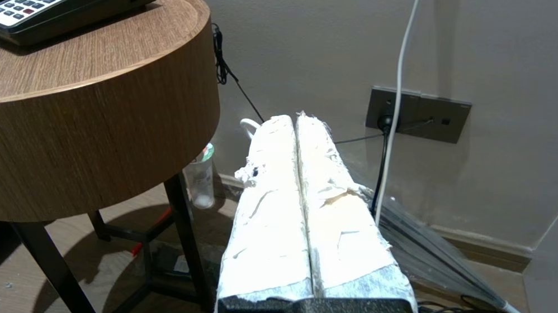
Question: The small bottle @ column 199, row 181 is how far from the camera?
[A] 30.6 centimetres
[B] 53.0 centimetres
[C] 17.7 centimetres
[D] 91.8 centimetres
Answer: D

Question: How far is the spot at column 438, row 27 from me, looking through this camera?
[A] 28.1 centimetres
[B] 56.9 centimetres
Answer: B

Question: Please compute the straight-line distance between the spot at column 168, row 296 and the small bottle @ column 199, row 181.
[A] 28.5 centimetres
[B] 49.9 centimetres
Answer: A

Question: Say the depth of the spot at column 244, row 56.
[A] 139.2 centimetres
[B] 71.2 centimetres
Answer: B

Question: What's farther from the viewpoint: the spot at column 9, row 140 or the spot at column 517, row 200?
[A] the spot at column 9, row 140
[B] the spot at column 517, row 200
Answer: B

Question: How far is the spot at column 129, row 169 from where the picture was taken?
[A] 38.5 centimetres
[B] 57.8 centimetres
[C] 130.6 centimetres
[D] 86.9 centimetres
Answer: A

